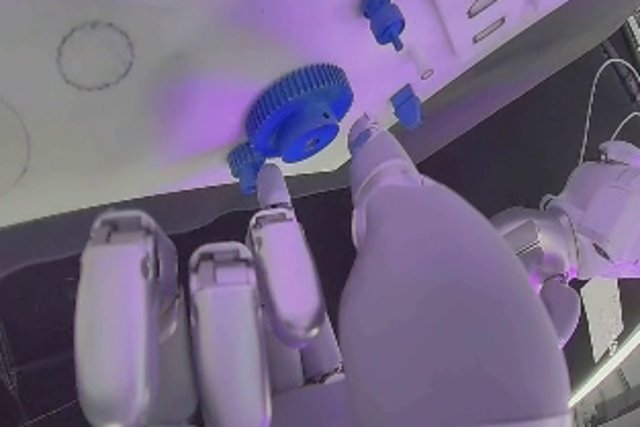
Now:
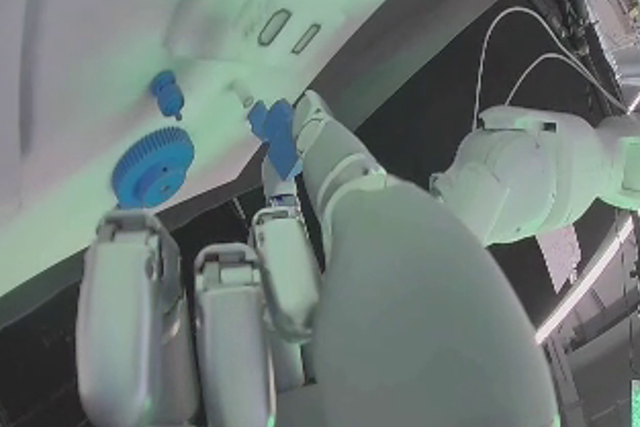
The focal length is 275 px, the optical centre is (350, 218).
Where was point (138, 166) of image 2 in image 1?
[302, 95]
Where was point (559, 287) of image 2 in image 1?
[599, 355]
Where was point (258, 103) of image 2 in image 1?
[410, 85]
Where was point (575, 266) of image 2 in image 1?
[616, 337]
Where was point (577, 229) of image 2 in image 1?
[624, 300]
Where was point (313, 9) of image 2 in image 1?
[512, 0]
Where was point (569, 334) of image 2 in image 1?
[591, 409]
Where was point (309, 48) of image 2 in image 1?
[484, 41]
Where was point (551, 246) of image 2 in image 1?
[596, 313]
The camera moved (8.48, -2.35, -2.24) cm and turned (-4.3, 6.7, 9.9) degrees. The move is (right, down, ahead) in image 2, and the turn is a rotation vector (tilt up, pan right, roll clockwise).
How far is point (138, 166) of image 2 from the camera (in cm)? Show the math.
Same point in image 1: (302, 95)
Lens distortion: too large to triangulate
Depth: about 13.7 cm
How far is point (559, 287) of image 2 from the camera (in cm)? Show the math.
Same point in image 1: (599, 355)
Lens distortion: too large to triangulate
Depth: about 101.2 cm
